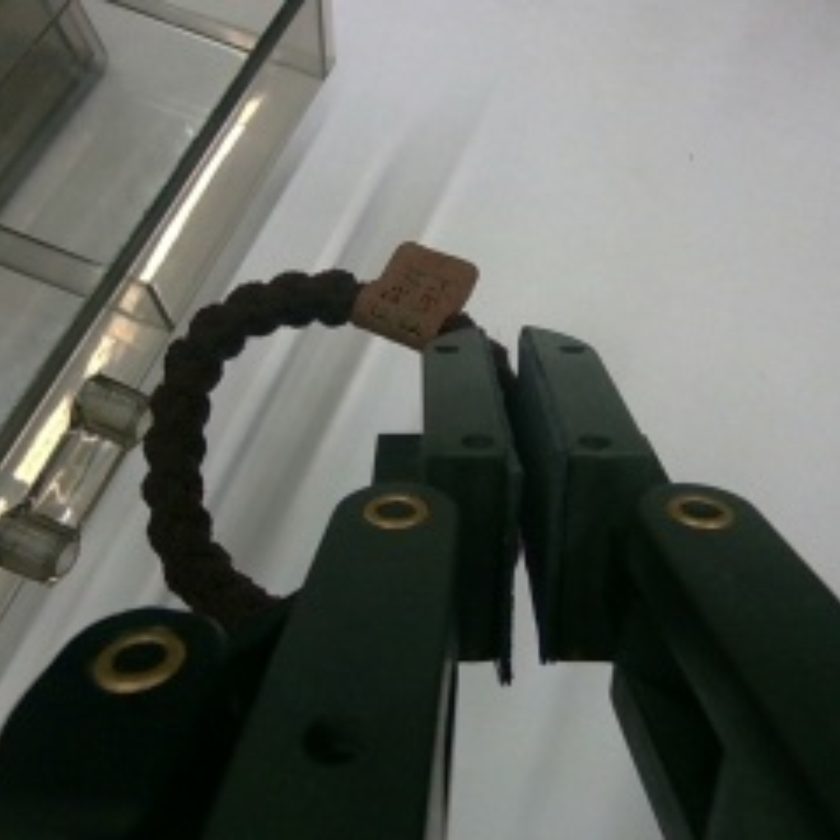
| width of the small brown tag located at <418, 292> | 11 mm |
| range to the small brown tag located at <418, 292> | 104 mm |
